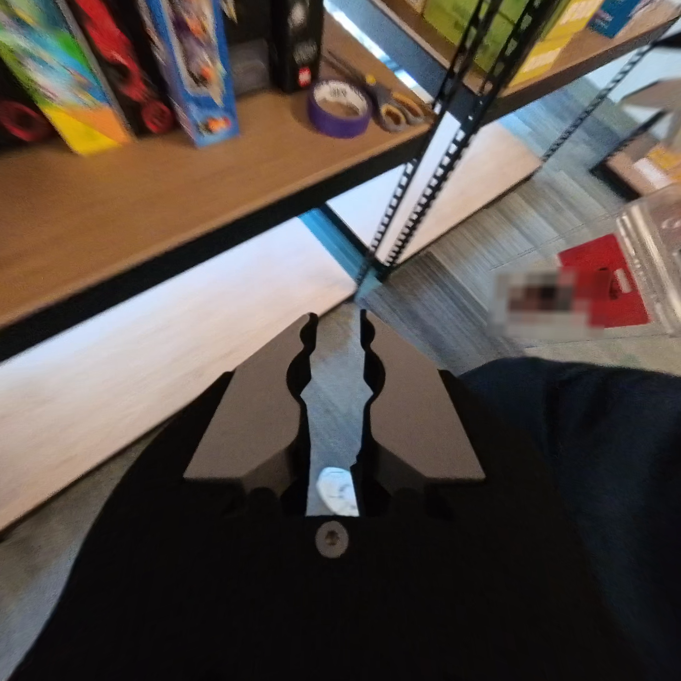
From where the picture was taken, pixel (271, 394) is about 8.6 cm away.
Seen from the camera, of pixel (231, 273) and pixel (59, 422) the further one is pixel (231, 273).
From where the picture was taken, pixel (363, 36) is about 66.4 cm away.
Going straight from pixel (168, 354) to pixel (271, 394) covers 88.4 cm.
